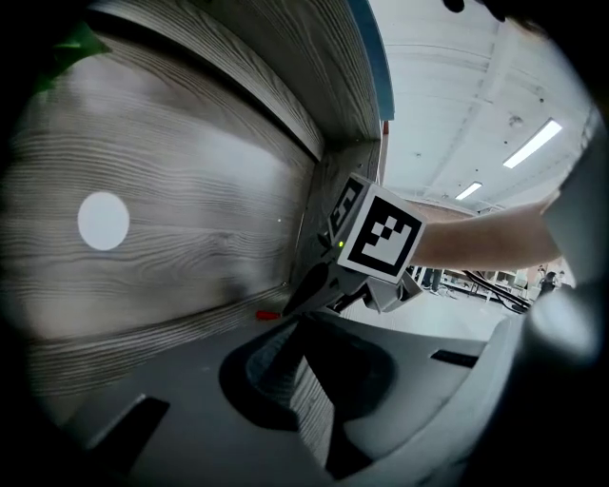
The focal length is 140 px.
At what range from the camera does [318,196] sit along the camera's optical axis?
287 millimetres

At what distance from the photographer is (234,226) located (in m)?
0.174

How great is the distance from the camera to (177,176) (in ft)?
0.340

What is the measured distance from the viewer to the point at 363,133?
0.718 ft

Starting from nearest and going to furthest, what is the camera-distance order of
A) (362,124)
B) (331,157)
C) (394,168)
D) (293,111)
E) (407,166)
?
(293,111)
(362,124)
(331,157)
(407,166)
(394,168)

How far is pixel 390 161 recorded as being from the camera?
296.1 cm

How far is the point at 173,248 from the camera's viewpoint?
0.116 meters

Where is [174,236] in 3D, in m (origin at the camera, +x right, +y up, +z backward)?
(-0.127, 0.004, -0.115)

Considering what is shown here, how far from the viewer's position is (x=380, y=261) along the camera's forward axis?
10.4cm

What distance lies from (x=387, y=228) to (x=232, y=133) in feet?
0.616

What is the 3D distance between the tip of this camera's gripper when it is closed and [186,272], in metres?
0.139

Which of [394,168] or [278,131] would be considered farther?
[394,168]

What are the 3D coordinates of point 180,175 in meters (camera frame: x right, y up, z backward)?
(-0.117, 0.062, -0.106)

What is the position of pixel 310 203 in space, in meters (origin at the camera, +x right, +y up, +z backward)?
(0.016, 0.078, -0.295)

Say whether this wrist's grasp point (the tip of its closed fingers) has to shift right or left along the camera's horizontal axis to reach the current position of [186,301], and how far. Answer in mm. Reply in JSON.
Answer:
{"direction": "left", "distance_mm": 144}

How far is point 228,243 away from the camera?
0.563 ft

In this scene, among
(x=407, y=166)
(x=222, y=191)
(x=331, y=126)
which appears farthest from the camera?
(x=407, y=166)

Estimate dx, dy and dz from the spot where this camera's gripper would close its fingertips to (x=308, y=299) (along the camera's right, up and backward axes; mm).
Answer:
(-2, -12, -42)

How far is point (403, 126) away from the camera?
1.780m

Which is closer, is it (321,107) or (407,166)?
(321,107)

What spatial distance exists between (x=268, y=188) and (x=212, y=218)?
9.4 centimetres

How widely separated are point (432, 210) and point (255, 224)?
216.07 inches

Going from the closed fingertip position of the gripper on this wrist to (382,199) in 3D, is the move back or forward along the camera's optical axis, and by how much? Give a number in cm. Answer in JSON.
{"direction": "back", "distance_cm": 1.8}

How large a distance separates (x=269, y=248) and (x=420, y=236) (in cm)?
20.7

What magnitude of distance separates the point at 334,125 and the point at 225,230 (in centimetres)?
25.6

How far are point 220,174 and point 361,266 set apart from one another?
170 mm

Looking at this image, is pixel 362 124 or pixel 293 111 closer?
pixel 293 111
